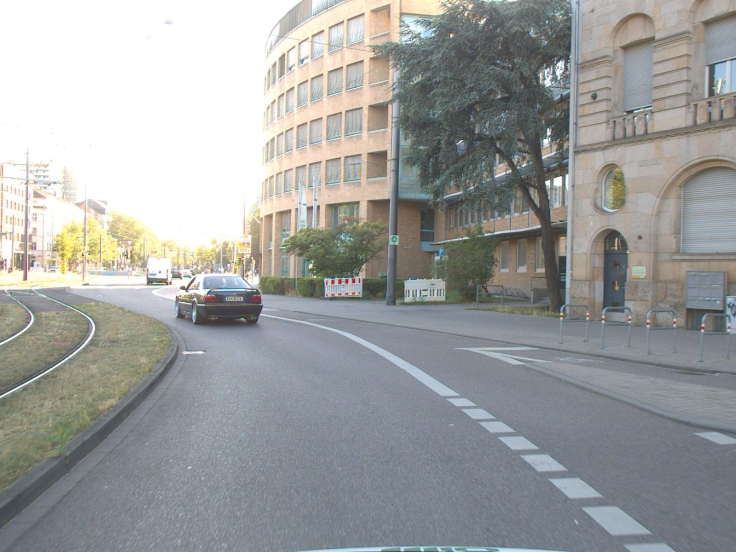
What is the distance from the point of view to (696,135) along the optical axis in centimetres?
2065

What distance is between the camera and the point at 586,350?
49.3 ft

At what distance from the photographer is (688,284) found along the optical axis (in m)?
20.8

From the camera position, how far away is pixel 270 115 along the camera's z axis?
74.4 metres

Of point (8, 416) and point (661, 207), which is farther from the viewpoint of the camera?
point (661, 207)

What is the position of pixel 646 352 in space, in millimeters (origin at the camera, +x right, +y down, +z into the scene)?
(5577, 1455, 14680)

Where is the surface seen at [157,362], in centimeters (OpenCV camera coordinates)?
(-327, 128, 1172)

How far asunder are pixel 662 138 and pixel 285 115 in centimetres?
5153

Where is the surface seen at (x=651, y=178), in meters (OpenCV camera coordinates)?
(8.51, -2.80, 21.96)

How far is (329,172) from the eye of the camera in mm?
61901

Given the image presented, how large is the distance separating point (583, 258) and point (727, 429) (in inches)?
704

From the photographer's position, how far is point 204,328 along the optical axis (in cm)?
1985

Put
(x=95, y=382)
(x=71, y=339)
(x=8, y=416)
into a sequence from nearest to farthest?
(x=8, y=416) → (x=95, y=382) → (x=71, y=339)

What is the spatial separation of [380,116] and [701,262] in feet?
133

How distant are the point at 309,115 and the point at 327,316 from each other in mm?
42167

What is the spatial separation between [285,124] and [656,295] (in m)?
51.9

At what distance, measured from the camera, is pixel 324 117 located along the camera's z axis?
6235 cm

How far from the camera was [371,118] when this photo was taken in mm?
57849

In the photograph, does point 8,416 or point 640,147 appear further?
point 640,147

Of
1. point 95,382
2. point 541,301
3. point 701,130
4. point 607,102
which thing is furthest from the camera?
point 541,301

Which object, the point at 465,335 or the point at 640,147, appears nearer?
the point at 465,335

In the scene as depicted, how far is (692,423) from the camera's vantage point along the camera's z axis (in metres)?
7.35

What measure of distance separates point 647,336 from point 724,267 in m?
3.76
